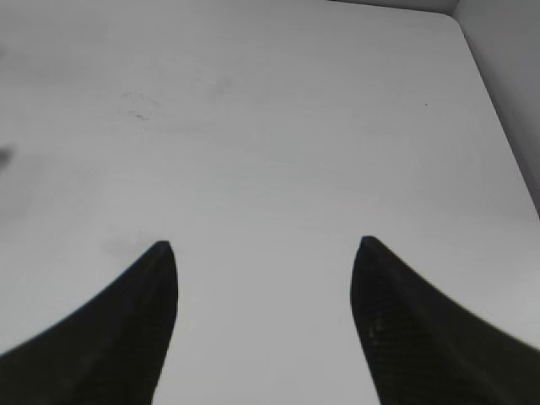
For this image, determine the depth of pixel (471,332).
7 centimetres
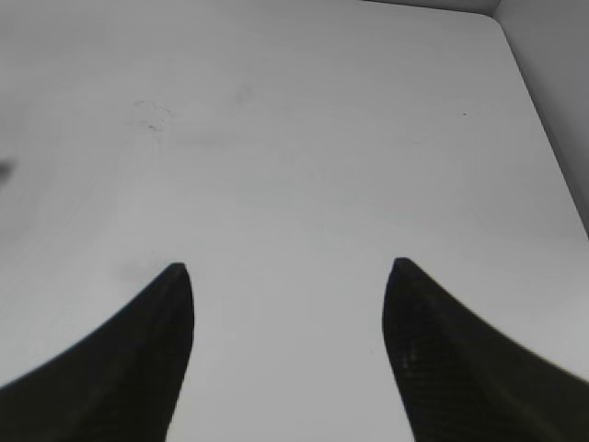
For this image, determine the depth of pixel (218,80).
49 centimetres
